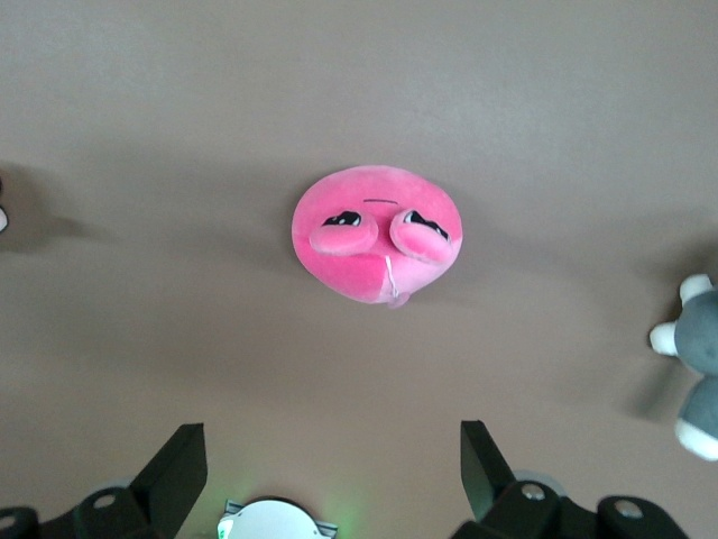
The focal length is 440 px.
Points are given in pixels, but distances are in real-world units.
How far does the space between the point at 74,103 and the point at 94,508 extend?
0.599 meters

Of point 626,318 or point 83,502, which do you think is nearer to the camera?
point 83,502

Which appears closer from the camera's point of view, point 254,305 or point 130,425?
point 254,305

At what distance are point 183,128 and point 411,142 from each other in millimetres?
286

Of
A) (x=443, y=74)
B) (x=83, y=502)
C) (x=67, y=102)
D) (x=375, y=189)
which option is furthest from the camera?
(x=67, y=102)

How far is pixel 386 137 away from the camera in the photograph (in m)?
0.530

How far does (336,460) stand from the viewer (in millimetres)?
666

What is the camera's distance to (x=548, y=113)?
0.509 meters

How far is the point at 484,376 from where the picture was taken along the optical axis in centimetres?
61.0

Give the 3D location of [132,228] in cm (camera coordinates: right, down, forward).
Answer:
(-31.0, -5.8, 58.5)

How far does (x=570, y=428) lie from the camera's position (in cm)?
62.4

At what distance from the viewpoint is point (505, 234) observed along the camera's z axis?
1.813 feet

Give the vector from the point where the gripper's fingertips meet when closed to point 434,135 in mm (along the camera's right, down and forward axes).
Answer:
(99, -224, 361)

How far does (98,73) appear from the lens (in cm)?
53.2

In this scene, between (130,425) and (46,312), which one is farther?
(130,425)

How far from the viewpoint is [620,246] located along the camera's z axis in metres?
0.546

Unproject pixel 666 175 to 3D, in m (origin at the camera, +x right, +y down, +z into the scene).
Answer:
(0.368, -0.115, 0.518)

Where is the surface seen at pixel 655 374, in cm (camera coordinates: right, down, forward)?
(40.4, 14.2, 59.1)

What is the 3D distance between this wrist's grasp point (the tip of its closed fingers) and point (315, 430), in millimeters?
526

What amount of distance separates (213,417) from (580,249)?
1.884 ft

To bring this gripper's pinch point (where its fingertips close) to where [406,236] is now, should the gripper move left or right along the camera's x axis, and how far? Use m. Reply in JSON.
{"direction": "right", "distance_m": 0.049}

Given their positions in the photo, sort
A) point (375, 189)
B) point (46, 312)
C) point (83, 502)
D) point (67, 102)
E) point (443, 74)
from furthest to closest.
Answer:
point (46, 312), point (67, 102), point (443, 74), point (375, 189), point (83, 502)

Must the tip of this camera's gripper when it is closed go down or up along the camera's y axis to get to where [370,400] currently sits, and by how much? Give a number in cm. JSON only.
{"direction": "down", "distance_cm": 12.8}

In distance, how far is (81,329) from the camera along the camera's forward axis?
0.634 meters

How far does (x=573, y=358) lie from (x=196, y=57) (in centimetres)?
62.3

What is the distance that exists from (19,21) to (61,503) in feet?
2.397

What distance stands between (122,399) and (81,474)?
0.572ft
